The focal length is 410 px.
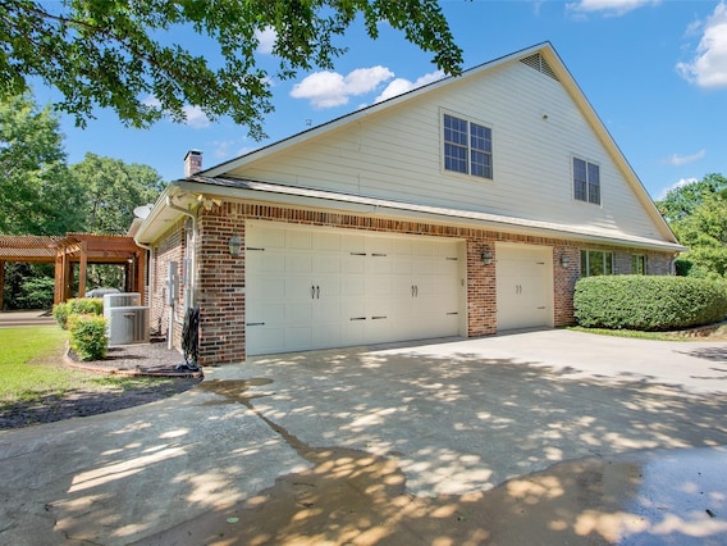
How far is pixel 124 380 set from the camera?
584 cm

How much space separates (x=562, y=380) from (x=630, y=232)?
481 inches

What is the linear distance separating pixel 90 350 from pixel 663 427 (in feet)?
26.8

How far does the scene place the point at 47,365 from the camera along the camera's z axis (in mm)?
6879

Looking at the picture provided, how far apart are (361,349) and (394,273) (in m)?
1.88

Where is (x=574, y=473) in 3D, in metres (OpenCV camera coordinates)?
(1.45, 1.38, 2.83)

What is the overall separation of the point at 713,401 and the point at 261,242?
6.54 m

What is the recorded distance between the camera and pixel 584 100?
13.5 m

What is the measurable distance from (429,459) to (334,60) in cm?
582

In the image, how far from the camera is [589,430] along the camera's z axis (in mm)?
3659

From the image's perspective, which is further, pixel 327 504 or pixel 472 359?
pixel 472 359

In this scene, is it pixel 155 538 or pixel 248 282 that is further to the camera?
pixel 248 282

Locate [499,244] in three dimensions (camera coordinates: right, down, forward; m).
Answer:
(3.51, -0.74, 10.57)

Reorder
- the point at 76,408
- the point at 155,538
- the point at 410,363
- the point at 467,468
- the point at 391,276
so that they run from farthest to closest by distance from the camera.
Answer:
the point at 391,276 → the point at 410,363 → the point at 76,408 → the point at 467,468 → the point at 155,538

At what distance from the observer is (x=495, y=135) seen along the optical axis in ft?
36.9

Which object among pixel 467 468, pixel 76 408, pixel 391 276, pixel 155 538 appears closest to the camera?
pixel 155 538

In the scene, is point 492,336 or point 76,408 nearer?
point 76,408

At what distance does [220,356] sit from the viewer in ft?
21.4

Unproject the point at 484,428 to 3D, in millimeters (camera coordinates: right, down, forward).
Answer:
(1094, 1405, 3721)

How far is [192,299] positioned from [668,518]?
6331 mm

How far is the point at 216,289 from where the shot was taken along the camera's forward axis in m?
6.45

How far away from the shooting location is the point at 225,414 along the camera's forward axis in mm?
4170

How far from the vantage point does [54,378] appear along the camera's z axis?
233 inches
